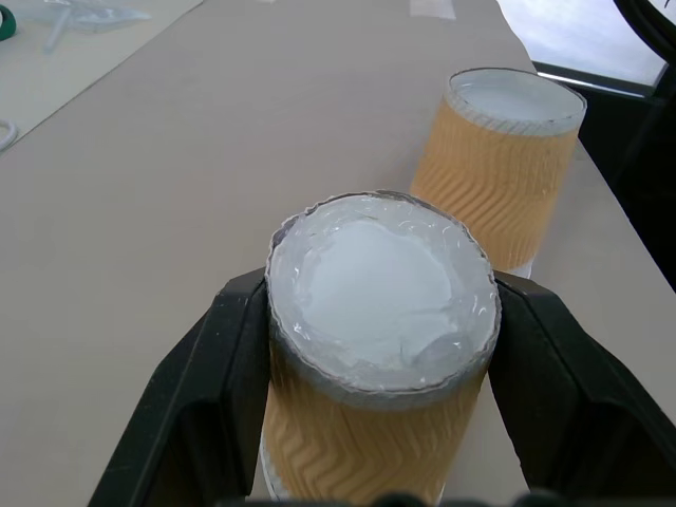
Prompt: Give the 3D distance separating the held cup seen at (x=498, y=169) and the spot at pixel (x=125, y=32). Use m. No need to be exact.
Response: 0.43 m

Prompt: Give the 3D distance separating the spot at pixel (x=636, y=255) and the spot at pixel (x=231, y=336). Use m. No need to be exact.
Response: 0.23 m

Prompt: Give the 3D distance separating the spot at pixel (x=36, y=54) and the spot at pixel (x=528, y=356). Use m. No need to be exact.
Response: 0.46 m

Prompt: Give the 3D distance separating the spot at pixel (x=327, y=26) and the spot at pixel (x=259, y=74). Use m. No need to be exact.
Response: 0.16 m

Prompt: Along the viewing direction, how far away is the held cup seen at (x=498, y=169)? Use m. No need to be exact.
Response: 0.15 m

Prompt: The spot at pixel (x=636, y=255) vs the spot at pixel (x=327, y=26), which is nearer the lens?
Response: the spot at pixel (x=636, y=255)

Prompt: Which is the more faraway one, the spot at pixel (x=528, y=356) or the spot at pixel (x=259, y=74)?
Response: the spot at pixel (x=259, y=74)

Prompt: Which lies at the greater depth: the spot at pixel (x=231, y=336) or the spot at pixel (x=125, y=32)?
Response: the spot at pixel (x=125, y=32)

